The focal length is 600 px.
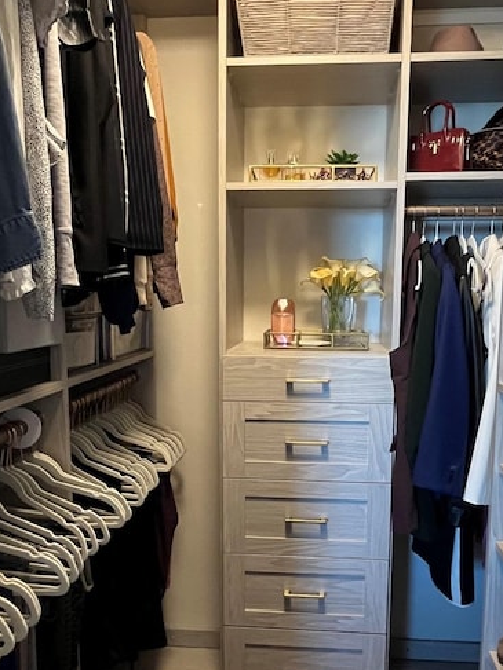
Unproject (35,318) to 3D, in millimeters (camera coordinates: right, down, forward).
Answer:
(-378, -26, 1070)

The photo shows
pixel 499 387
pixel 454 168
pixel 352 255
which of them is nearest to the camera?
pixel 499 387

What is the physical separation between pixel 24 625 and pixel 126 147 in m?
0.88

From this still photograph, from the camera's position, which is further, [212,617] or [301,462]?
[212,617]

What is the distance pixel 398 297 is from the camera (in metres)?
1.58

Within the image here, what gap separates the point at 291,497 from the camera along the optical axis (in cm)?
165

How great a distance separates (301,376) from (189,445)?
2.14ft

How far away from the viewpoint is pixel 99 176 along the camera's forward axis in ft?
3.62

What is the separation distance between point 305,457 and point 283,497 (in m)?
0.13

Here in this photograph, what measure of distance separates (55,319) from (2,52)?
0.56 meters

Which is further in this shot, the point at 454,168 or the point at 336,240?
the point at 336,240

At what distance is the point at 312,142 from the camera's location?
6.53 feet

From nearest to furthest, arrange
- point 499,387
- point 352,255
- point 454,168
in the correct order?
1. point 499,387
2. point 454,168
3. point 352,255

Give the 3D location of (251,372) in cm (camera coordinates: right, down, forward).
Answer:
(0, 11, 165)

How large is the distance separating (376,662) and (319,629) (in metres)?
0.19

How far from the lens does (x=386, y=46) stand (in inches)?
63.4

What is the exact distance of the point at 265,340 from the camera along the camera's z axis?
5.94 ft

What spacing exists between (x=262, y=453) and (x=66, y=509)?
0.61 meters

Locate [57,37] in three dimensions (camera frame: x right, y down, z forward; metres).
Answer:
(-0.33, -0.50, 1.06)

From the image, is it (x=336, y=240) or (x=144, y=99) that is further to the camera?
(x=336, y=240)

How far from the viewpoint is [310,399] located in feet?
5.36

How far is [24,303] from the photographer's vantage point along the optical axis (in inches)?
39.4

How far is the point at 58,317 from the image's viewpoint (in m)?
1.25
